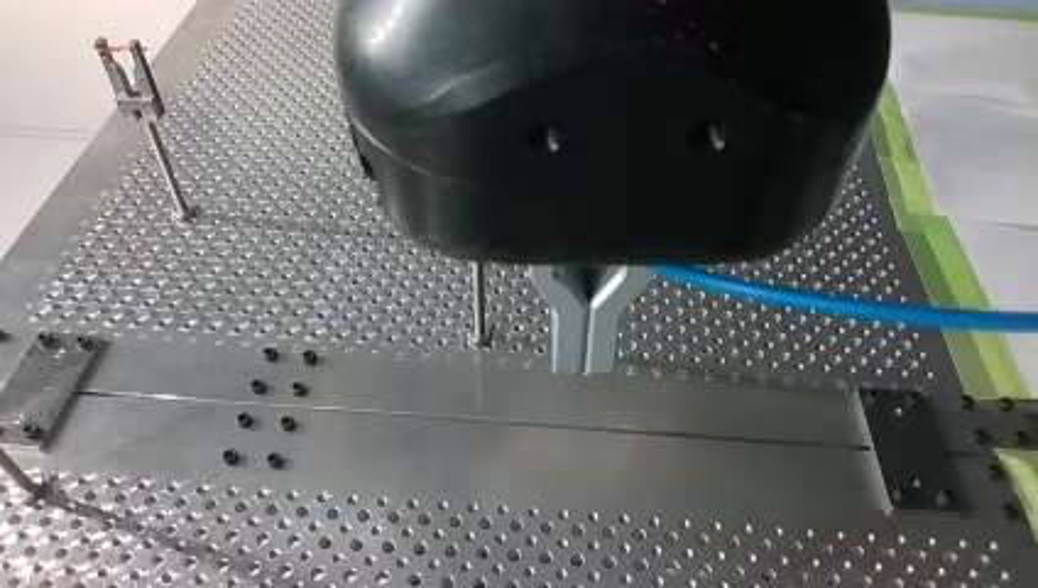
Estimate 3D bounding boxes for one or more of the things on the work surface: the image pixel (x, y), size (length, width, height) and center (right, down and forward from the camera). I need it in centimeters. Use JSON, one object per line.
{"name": "thin metal post", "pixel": [481, 336], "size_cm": [2.7, 1.3, 5.5], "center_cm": [-3.0, 1.0, 57.8]}

